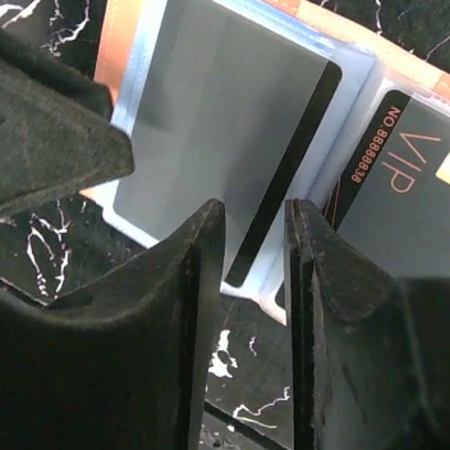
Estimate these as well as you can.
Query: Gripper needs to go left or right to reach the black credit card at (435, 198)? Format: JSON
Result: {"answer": "right"}
